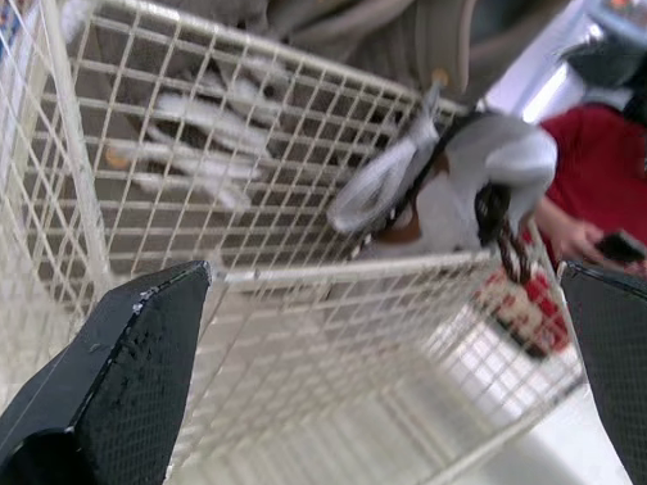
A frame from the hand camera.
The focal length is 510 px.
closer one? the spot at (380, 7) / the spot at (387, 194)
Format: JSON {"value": "spot at (380, 7)"}
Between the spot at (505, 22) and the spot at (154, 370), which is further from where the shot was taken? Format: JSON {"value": "spot at (505, 22)"}
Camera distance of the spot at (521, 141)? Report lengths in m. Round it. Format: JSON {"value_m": 0.22}
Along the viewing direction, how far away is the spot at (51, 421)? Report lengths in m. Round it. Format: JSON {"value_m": 0.06}
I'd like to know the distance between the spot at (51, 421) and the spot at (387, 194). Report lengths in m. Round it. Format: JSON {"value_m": 0.19}
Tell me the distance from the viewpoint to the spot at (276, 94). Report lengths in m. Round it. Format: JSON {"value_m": 0.20}
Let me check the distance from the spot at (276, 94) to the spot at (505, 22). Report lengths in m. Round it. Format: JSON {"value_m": 0.11}
